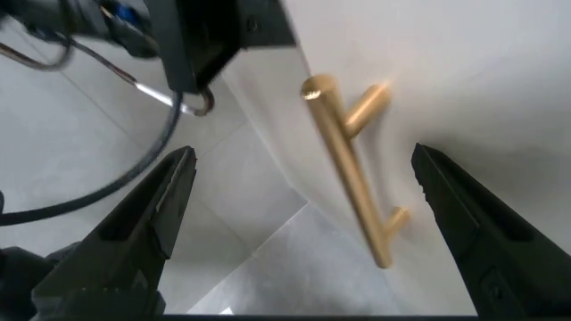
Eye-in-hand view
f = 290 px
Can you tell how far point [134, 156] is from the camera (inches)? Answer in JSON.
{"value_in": 27.3}
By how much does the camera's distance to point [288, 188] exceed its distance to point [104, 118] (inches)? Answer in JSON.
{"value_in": 12.9}
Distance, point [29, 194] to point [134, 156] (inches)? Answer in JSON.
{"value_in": 8.7}
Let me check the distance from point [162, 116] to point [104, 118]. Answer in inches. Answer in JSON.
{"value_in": 4.7}
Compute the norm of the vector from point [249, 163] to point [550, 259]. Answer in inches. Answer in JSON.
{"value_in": 31.4}
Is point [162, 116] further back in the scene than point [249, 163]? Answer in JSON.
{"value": false}
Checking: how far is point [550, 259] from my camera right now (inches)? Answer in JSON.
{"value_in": 2.7}
